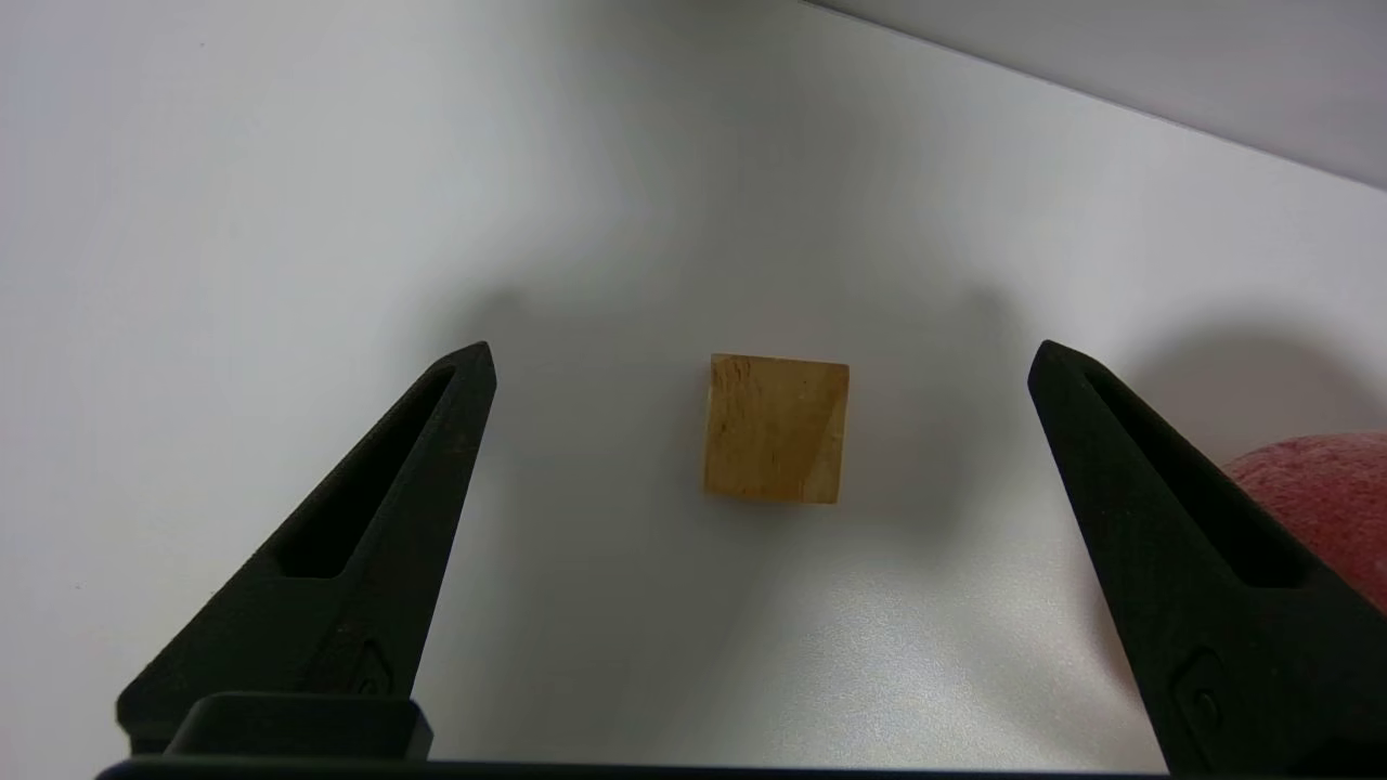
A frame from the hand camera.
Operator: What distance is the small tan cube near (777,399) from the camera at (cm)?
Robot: 12.9
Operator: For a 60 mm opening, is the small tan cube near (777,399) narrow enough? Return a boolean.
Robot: True
